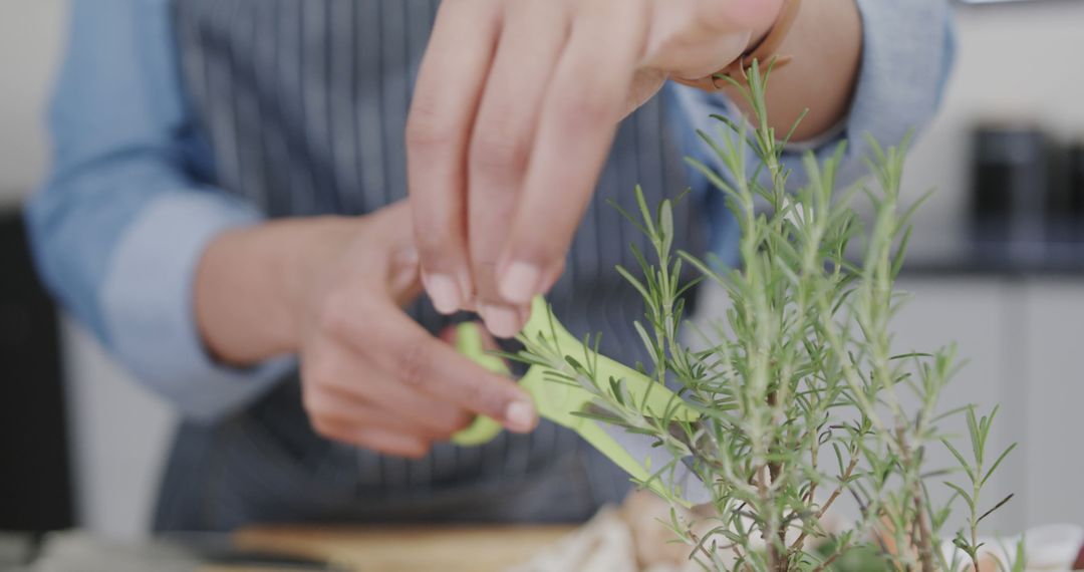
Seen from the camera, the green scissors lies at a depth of 78.5cm.
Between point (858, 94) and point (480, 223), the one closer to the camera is point (480, 223).
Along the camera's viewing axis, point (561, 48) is 70.1cm out.
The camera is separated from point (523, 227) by 69.5cm.
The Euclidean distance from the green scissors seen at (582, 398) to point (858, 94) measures 27.6cm.
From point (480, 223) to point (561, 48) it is 9.3cm.
